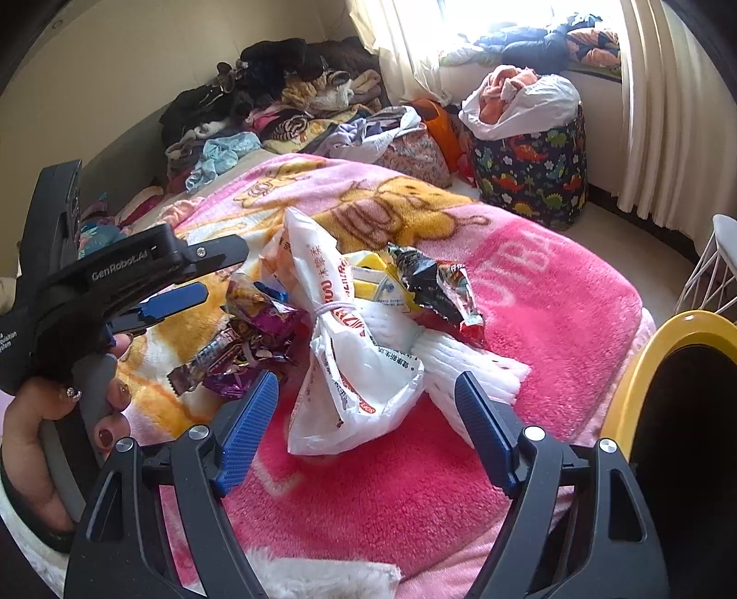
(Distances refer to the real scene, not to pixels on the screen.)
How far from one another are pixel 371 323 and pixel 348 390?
6.5cm

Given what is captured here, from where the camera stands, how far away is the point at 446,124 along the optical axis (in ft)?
4.165

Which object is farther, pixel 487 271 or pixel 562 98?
pixel 562 98

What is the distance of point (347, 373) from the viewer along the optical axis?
0.141m

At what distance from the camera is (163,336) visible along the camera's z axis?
27.6cm

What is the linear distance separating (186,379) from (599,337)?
300mm

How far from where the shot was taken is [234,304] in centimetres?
19.1

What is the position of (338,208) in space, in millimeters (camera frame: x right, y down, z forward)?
(-34, -114, 327)

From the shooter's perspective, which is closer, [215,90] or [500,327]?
[500,327]

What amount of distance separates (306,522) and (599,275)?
0.300m

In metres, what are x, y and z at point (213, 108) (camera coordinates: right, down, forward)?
(-0.881, -1.117, 1.153)

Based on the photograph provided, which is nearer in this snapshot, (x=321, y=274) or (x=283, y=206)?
(x=321, y=274)

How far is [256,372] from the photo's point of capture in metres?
0.182

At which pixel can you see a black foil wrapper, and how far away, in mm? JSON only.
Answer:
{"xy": [428, 286], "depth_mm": 161}

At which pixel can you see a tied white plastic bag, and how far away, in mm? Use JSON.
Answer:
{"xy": [350, 360], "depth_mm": 145}

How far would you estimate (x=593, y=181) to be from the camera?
88.6cm

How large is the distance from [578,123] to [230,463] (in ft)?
3.997

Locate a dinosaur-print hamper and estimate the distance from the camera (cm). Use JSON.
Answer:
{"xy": [529, 166], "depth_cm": 80.6}

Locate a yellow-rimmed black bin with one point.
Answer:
(681, 414)

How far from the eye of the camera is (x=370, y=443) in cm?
15.4

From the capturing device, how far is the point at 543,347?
170 millimetres
